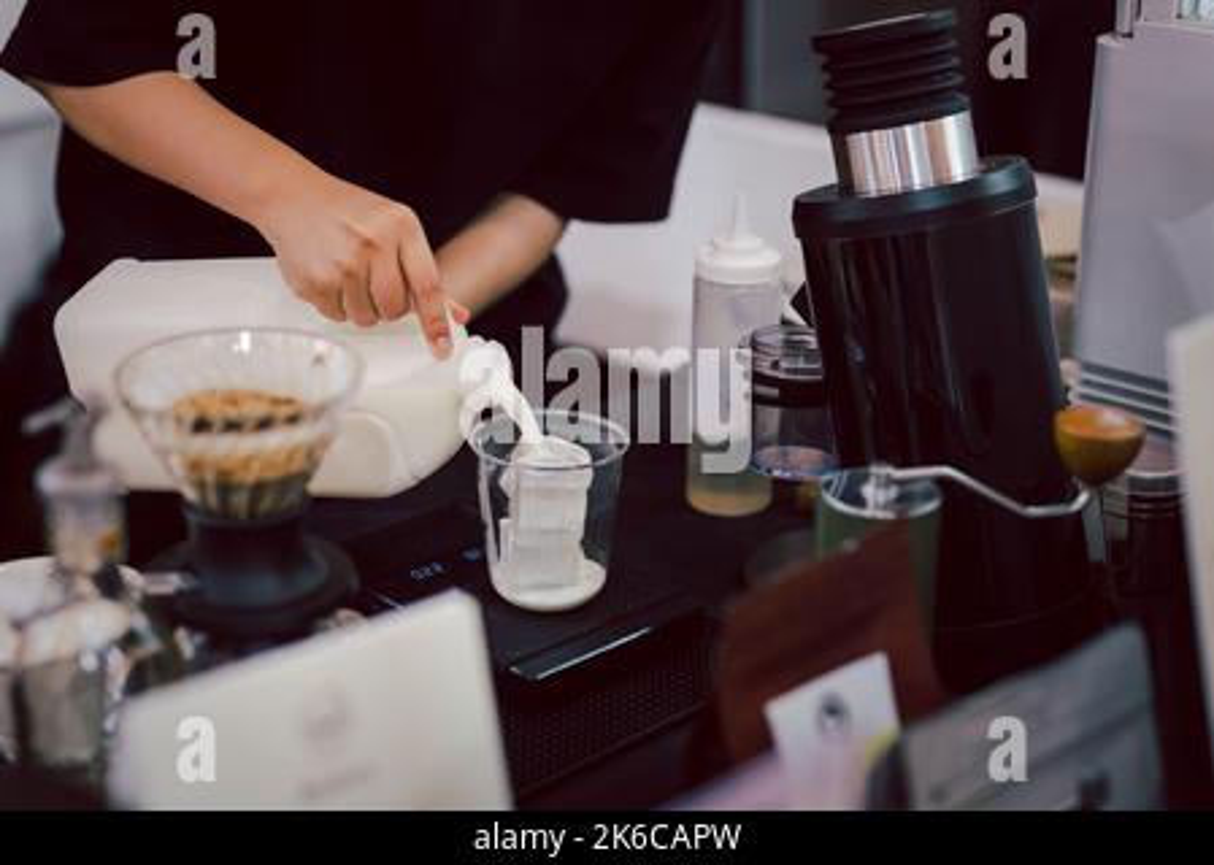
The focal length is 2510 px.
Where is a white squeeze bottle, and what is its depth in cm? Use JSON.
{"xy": [723, 371], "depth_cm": 153.4}
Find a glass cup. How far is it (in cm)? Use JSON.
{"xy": [550, 506], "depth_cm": 135.3}
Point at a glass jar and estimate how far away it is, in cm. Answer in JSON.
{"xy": [790, 406], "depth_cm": 147.3}
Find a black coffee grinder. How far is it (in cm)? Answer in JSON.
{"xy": [947, 341], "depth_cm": 130.7}
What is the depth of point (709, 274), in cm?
151.4
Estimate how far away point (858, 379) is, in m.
1.33
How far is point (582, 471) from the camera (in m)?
1.35
